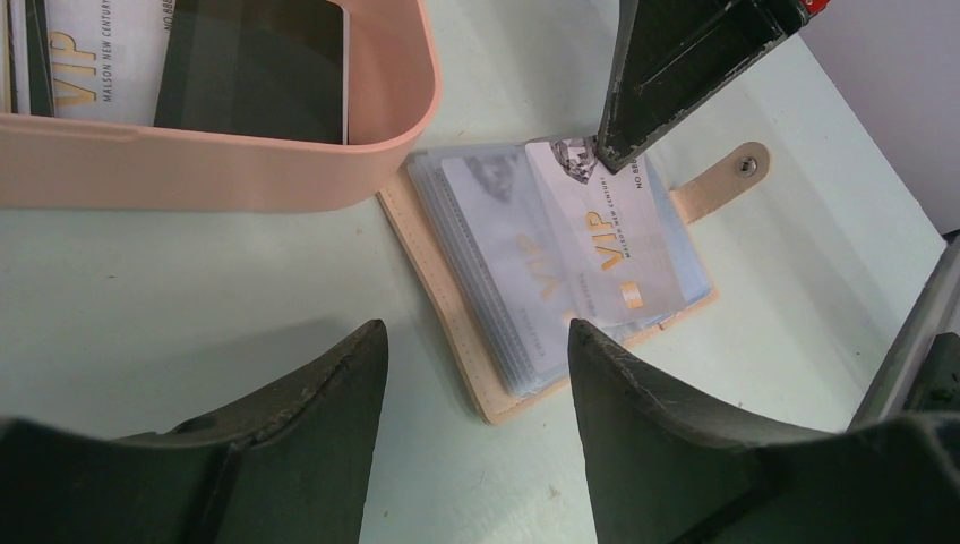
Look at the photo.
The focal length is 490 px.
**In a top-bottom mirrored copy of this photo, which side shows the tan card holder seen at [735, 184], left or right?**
Right.

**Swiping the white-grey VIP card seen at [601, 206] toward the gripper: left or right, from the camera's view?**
Left.

